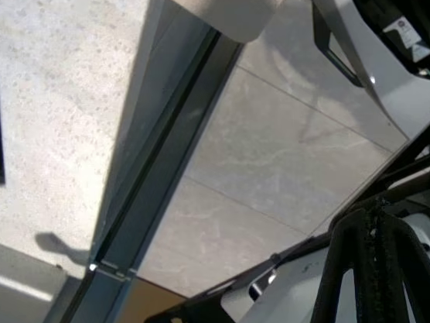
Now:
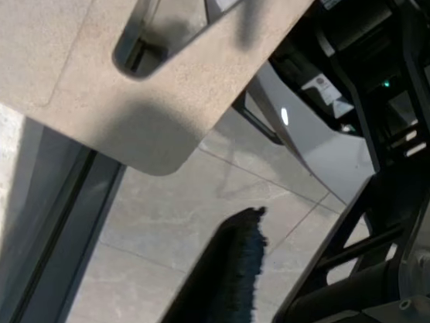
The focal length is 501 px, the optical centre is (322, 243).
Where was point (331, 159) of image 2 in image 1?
[407, 103]
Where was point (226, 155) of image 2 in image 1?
[310, 100]
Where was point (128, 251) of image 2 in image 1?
[215, 189]
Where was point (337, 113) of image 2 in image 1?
[416, 57]
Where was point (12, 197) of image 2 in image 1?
[136, 66]
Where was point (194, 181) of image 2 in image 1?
[278, 124]
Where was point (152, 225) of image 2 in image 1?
[238, 166]
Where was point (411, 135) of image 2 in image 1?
out of view
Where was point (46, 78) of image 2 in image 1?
out of view
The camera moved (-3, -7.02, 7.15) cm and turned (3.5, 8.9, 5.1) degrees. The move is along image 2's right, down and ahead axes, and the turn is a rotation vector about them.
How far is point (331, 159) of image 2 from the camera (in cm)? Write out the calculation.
Match in image 1: (407, 103)
Lens distortion: small
Corrected for the turn = (407, 103) rotated by (-3.5, -8.9, -5.1) degrees = (317, 134)
Parallax in y = 134 − 159 = -25 px
Pixels from centre = 134 − 243 = -109 px
Depth = (focal length × move down − pixels from centre × move ahead) / parallax = (501 × (-7.02) − (-109) × 7.15) / (-25) = (-3517.02 − (-779.35)) / (-25) = -2737.67 / (-25) = 109.5 cm
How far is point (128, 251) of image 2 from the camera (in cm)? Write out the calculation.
Match in image 1: (215, 189)
Lens distortion: small
Corrected for the turn = (215, 189) rotated by (-3.5, -8.9, -5.1) degrees = (128, 232)
Parallax in y = 232 − 251 = -19 px
Pixels from centre = 232 − 243 = -11 px
Depth = (focal length × move down − pixels from centre × move ahead) / parallax = (501 × (-7.02) − (-11) × 7.15) / (-19) = (-3517.02 − (-78.65)) / (-19) = -3438.37 / (-19) = 181.0 cm
